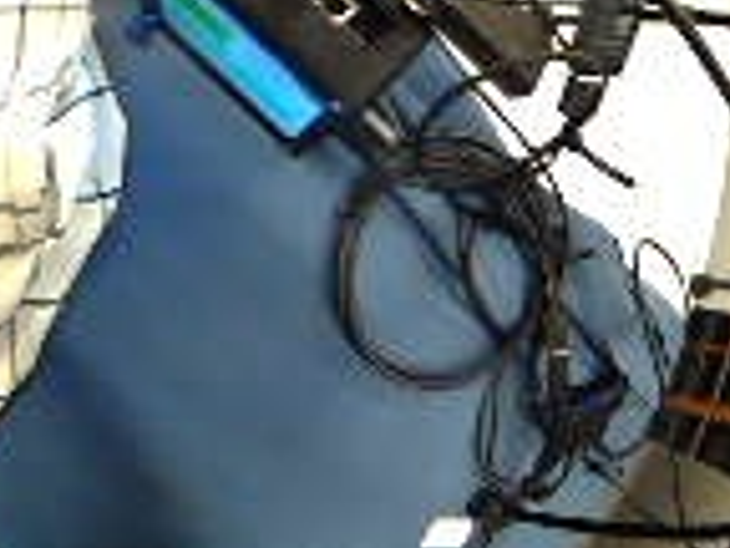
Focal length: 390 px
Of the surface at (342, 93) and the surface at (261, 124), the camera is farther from the surface at (261, 124).
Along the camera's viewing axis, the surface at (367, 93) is one hundred thirty-seven millimetres out.
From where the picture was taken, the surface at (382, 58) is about one hundred thirty-eight millimetres away.
